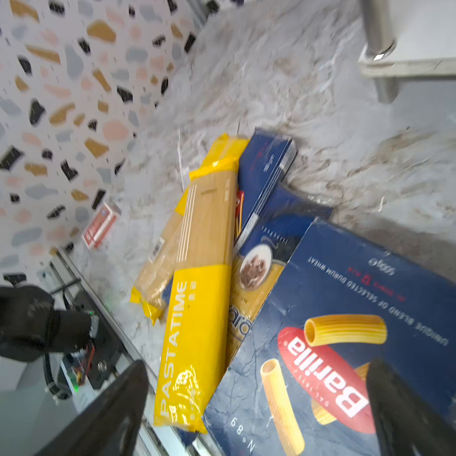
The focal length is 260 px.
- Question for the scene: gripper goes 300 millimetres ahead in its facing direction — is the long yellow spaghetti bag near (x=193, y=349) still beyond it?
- No
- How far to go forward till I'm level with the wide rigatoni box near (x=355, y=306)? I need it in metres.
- About 0.087 metres
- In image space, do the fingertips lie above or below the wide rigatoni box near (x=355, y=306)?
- Below
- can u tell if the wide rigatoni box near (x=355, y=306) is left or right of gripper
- Right
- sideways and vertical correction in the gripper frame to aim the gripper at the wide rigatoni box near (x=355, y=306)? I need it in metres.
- Right: 0.073 metres; down: 0.050 metres
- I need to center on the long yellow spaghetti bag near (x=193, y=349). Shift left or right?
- Left
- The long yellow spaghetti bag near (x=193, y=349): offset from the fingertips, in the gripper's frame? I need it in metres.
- Left: 0.070 metres; down: 0.144 metres; forward: 0.127 metres
